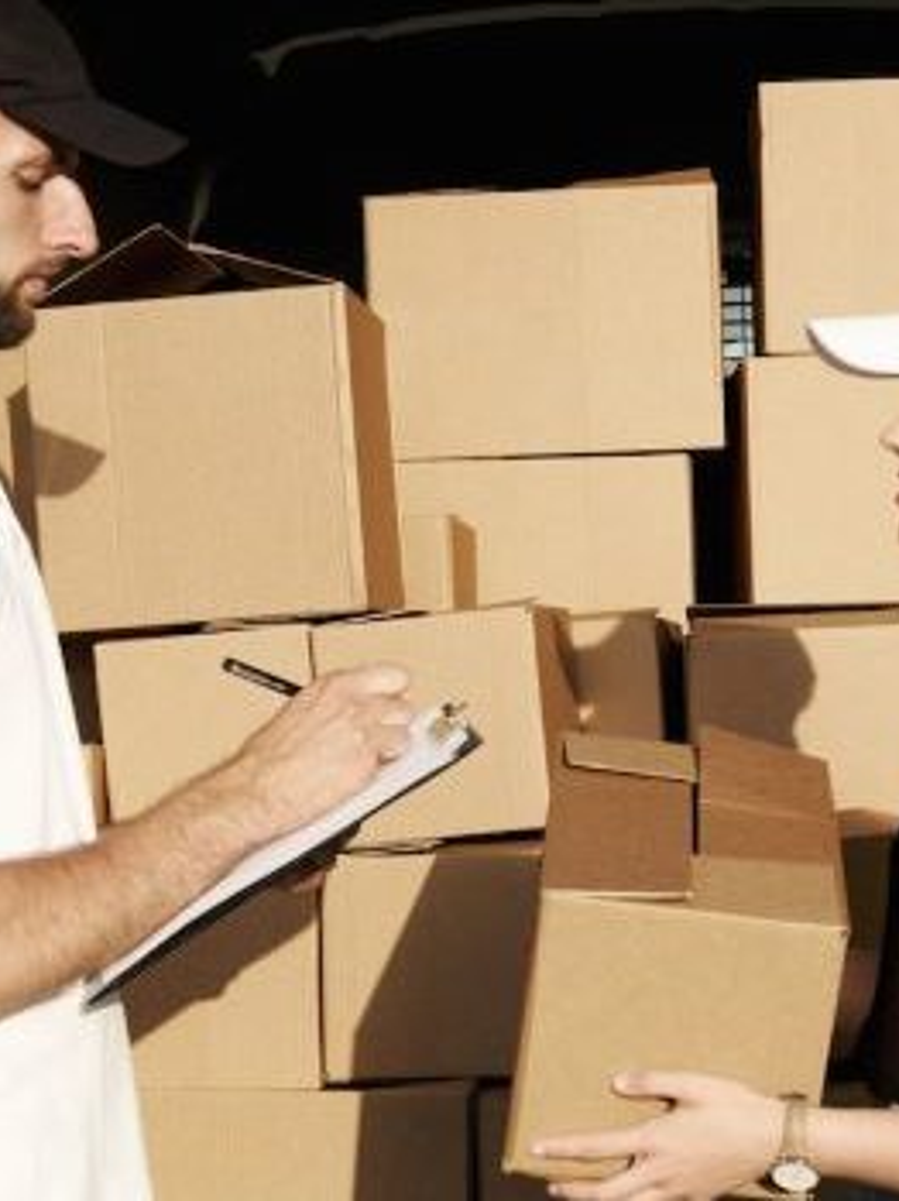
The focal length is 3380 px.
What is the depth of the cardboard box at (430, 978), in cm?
340.0
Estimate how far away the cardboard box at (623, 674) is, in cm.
361.9
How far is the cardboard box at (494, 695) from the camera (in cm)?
339.1
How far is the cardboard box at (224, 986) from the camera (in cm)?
341.4
